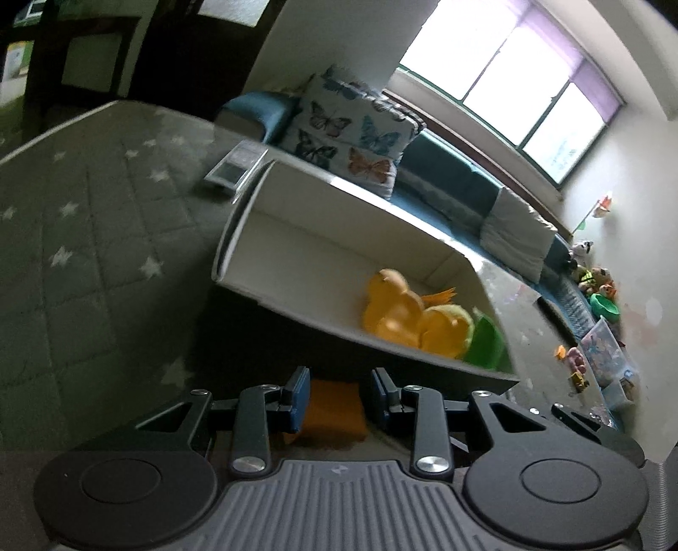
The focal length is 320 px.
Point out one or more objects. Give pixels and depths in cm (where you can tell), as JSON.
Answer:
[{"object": "small framed card", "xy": [235, 168], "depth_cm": 37.4}, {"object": "clear bin", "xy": [601, 343]}, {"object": "white-lined box", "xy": [321, 237], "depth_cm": 36.6}, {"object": "green toy", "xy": [485, 341], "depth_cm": 27.3}, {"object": "butterfly cushion", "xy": [348, 135], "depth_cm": 142.9}, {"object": "orange block", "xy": [334, 409], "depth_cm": 20.8}]

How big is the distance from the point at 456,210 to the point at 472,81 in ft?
4.28

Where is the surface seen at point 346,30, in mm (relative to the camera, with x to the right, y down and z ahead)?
(34, -1557, 1347)

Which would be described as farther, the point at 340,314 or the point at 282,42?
the point at 282,42

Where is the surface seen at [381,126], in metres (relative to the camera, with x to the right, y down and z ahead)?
(0.204, -0.875, 1.429)

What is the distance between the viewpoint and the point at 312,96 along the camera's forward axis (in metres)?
1.35

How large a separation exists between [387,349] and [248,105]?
3.919ft

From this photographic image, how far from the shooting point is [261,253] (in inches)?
11.78

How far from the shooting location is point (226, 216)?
1.057 ft

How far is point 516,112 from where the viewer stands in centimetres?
211.9

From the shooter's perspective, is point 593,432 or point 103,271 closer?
point 593,432

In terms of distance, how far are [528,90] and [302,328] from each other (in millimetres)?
3051

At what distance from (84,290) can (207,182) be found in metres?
0.22

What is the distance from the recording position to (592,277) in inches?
74.82

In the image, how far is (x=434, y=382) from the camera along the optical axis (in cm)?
23.7

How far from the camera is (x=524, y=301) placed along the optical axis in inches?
24.59

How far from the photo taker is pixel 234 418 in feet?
0.28

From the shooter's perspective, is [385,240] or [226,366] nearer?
[226,366]
